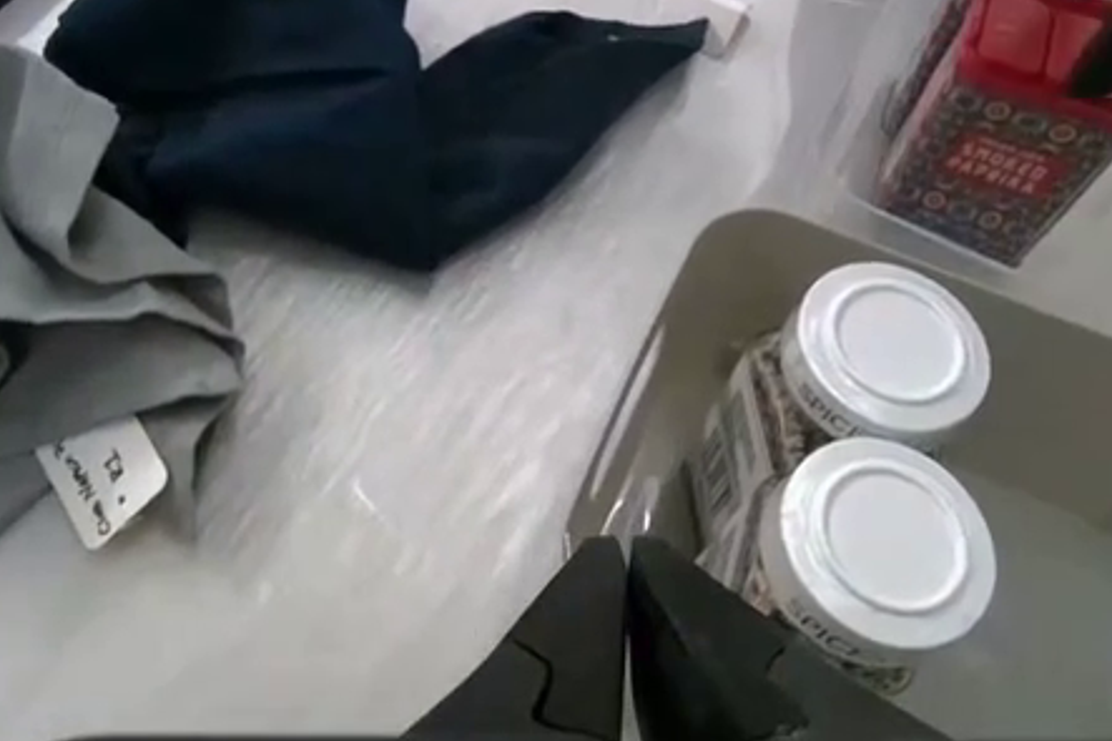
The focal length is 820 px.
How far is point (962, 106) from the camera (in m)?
0.28
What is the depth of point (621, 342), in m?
0.31
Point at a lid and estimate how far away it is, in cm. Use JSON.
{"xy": [882, 521], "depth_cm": 16.1}
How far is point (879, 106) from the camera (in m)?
0.38
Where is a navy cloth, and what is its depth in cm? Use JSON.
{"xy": [289, 124], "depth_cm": 29.4}
